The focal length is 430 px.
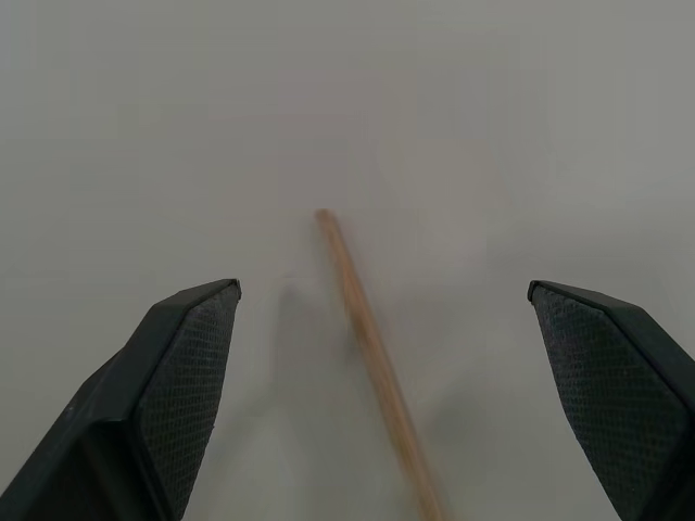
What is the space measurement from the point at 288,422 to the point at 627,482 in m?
0.08

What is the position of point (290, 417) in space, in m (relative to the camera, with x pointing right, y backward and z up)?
(-0.016, -0.122, -0.044)

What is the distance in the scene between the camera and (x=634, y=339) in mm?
67

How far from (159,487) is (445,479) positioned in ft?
0.27

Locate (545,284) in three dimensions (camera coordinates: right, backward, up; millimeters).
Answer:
(45, -97, -5)

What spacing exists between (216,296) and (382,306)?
0.06 metres

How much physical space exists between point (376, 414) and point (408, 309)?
0.03m

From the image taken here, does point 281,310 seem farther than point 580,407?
Yes

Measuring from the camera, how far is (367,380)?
0.409 feet

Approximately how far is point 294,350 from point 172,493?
64 millimetres

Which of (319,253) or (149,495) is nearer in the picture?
(149,495)

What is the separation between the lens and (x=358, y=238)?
0.435 ft

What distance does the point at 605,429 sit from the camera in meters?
0.07

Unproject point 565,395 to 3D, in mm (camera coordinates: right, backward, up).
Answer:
(45, -88, -28)

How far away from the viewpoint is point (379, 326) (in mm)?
127

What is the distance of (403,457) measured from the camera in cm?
12.1

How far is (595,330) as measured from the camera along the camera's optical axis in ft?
0.25

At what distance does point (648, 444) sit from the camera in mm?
63

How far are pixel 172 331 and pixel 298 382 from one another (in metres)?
0.06

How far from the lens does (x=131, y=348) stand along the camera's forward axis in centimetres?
6.5
